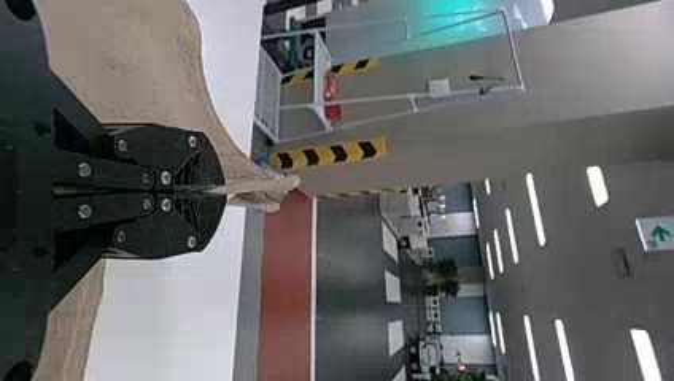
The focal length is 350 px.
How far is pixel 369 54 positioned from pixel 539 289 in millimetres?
5816

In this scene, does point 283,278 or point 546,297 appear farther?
point 546,297

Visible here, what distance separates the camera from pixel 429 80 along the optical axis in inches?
86.12

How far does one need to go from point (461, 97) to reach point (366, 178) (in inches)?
34.80

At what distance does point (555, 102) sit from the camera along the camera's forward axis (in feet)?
6.264

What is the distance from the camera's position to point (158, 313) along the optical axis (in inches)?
13.28

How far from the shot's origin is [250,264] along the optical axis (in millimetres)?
2090

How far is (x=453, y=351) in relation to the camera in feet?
41.331

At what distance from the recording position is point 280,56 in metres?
2.603

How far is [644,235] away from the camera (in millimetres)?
2384

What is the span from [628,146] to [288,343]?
262.3 centimetres

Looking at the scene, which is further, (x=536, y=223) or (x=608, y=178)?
(x=536, y=223)

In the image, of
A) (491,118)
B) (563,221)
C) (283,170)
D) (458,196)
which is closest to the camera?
(491,118)

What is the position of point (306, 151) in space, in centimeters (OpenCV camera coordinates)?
(-24.0, -24.9, 229.5)

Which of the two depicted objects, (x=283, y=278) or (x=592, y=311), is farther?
(x=592, y=311)

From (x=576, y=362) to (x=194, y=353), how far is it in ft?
19.676

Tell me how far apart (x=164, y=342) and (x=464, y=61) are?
2.251 meters

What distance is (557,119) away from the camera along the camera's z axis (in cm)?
188.2

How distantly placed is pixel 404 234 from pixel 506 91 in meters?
7.126

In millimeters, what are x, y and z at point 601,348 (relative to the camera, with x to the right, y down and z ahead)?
(2969, 1827, 3913)

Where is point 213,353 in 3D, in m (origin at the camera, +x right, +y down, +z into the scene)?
(-0.152, 0.195, 0.406)

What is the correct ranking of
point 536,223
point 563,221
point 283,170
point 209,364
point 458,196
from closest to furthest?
point 209,364, point 283,170, point 563,221, point 536,223, point 458,196

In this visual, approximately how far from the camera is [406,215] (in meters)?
7.835
